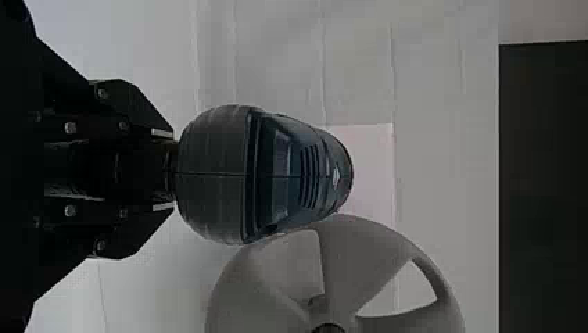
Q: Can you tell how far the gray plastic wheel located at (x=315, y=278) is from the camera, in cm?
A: I'd estimate 40.3 centimeters.
